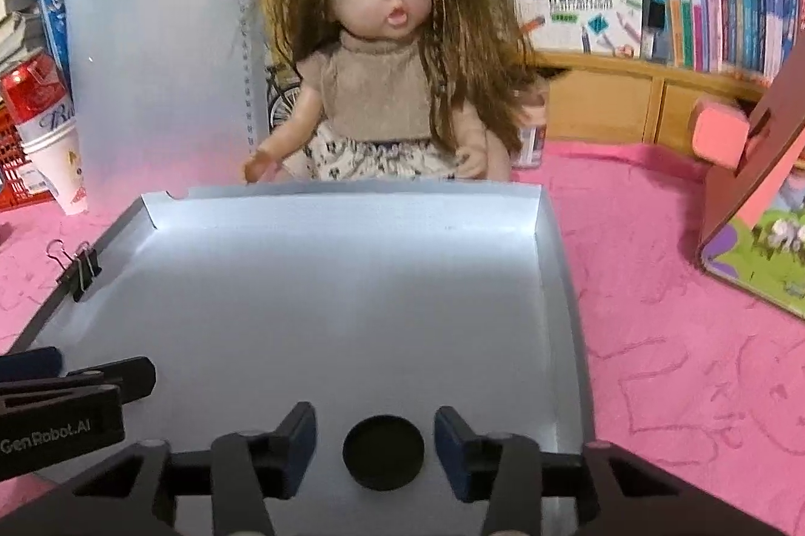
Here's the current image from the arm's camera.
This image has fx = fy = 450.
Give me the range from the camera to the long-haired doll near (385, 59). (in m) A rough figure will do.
That's 0.28 m.
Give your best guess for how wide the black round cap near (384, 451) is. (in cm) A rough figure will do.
Somewhere near 3 cm.
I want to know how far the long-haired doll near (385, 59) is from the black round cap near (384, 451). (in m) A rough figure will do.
~0.25 m
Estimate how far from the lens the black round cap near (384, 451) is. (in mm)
180 mm, roughly.
